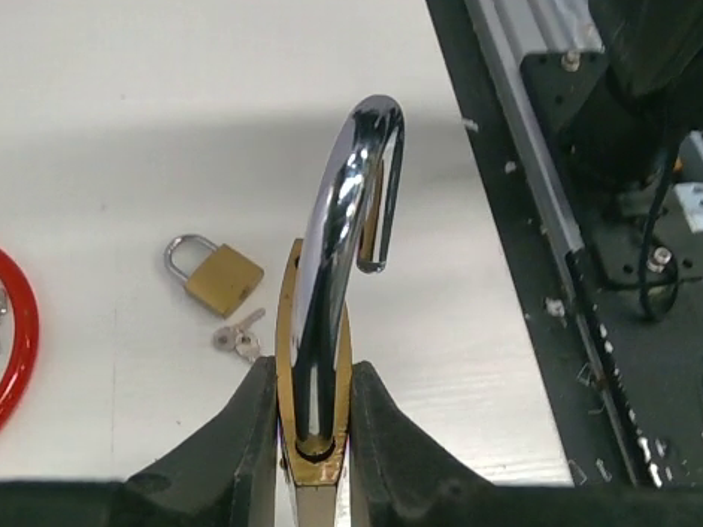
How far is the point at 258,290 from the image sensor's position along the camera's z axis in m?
0.342

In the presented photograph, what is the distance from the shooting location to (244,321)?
0.329m

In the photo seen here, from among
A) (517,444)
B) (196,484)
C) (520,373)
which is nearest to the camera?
(196,484)

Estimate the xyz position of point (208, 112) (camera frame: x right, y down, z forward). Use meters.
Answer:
(-0.100, -0.105, 0.408)

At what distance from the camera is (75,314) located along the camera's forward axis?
0.324m

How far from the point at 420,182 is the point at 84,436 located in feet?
0.838

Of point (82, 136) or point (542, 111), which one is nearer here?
point (82, 136)

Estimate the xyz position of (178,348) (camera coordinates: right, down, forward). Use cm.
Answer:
(-9.7, 4.8, 32.0)

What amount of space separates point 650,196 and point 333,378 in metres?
0.355

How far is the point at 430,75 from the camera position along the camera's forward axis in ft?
1.462

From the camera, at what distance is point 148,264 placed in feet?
1.129

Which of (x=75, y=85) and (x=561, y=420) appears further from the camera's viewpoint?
(x=75, y=85)

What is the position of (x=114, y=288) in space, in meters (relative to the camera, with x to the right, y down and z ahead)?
(-0.139, 0.015, 0.334)

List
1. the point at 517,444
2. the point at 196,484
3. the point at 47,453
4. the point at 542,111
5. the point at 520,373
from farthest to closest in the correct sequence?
the point at 542,111 → the point at 520,373 → the point at 517,444 → the point at 47,453 → the point at 196,484

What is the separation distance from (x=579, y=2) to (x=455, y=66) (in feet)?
0.414

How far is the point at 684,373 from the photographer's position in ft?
1.111

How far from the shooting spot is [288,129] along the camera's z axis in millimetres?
407

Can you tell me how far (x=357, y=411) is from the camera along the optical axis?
107mm

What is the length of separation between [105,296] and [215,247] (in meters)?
0.070

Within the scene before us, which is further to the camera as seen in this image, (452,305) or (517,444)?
(452,305)

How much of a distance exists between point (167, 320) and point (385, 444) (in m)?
0.262

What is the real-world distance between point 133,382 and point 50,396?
4.4 centimetres

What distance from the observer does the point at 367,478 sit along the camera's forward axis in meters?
0.076
